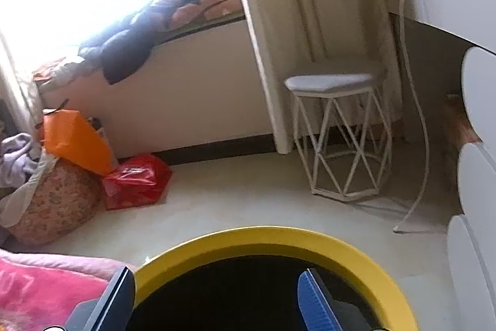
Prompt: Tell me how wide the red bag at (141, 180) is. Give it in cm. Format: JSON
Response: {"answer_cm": 35.3}

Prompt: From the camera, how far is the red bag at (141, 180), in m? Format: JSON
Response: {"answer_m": 1.466}

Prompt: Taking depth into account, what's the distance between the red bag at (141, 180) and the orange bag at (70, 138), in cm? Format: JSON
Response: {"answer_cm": 41.5}

